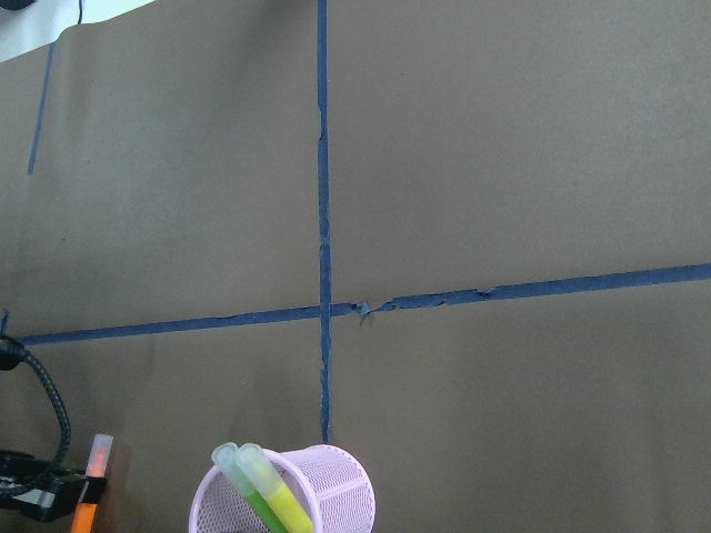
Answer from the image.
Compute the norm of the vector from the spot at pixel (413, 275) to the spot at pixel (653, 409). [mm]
183 millimeters
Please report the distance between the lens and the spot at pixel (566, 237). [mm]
367 millimeters
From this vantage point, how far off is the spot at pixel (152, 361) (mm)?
483 millimeters
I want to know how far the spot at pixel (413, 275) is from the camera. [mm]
404 millimeters
